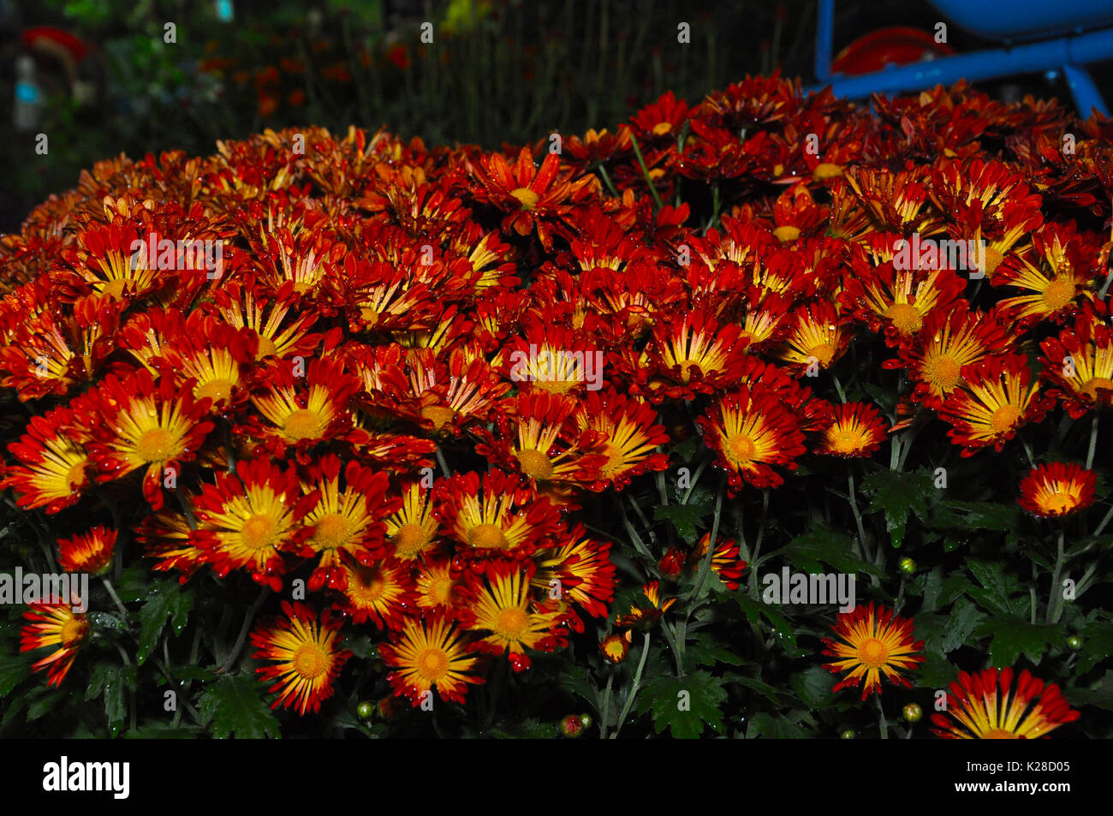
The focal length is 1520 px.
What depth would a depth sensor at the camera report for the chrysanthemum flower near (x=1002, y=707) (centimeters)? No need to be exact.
67 centimetres
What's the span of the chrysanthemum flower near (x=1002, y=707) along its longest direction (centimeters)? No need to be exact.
6 centimetres
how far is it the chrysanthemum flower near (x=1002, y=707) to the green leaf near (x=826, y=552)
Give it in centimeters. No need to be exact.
11 centimetres
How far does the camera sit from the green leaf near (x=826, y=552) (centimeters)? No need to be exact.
72 centimetres
